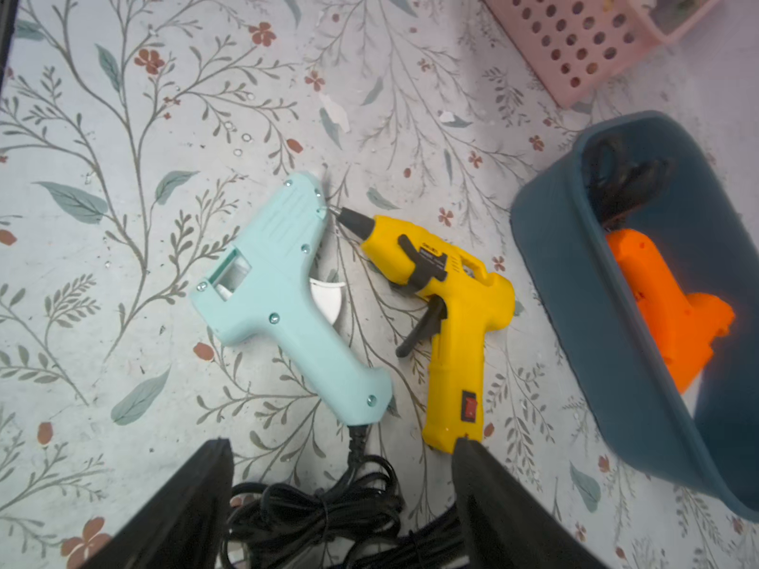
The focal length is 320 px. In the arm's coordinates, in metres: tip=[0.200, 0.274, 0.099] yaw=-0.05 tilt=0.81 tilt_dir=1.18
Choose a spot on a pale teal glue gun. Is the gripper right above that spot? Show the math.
Pale teal glue gun: pixel (254, 295)
Spot straight below the gripper: (289, 423)
Offset right in the picture ≈ -0.025 m
Offset up in the picture ≈ 0.060 m
Picture right, in the arm's axes = (cos(yaw), sin(yaw)) = (cos(-0.05), sin(-0.05)) = (0.999, -0.050)
Picture up, in the arm's axes = (-sin(yaw), cos(yaw)) = (0.050, 0.999)
Move = offset right × picture right + offset up × picture up = -0.025 × (0.999, -0.050) + 0.060 × (0.050, 0.999) = (-0.022, 0.061) m
Goal = tip + move = (0.200, 0.274) + (-0.022, 0.061) = (0.178, 0.335) m
Distance to move = √((-0.022)² + 0.061²) = 0.065 m
Lined up (within 0.02 m)? 0.065 ≥ 0.02, so no
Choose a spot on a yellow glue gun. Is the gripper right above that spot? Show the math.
Yellow glue gun: pixel (469, 297)
Spot straight below the gripper: (289, 423)
Offset right in the picture ≈ 0.103 m
Offset up in the picture ≈ 0.068 m
Picture right, in the arm's axes = (cos(yaw), sin(yaw)) = (cos(-0.05), sin(-0.05)) = (0.999, -0.050)
Picture up, in the arm's axes = (-sin(yaw), cos(yaw)) = (0.050, 0.999)
Move = offset right × picture right + offset up × picture up = 0.103 × (0.999, -0.050) + 0.068 × (0.050, 0.999) = (0.106, 0.063) m
Goal = tip + move = (0.200, 0.274) + (0.106, 0.063) = (0.306, 0.337) m
Distance to move = √(0.106² + 0.063²) = 0.123 m
Lined up (within 0.02 m)? 0.123 ≥ 0.02, so no
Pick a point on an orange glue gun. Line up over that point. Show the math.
Orange glue gun: pixel (684, 318)
Spot straight below the gripper: (289, 423)
Offset right in the picture ≈ 0.292 m
Offset up in the picture ≈ 0.066 m
Picture right, in the arm's axes = (cos(yaw), sin(yaw)) = (cos(-0.05), sin(-0.05)) = (0.999, -0.050)
Picture up, in the arm's axes = (-sin(yaw), cos(yaw)) = (0.050, 0.999)
Move = offset right × picture right + offset up × picture up = 0.292 × (0.999, -0.050) + 0.066 × (0.050, 0.999) = (0.295, 0.051) m
Goal = tip + move = (0.200, 0.274) + (0.295, 0.051) = (0.495, 0.325) m
Distance to move = √(0.295² + 0.051²) = 0.299 m
Lined up to begin with (within 0.02 m)? 0.299 ≥ 0.02, so no
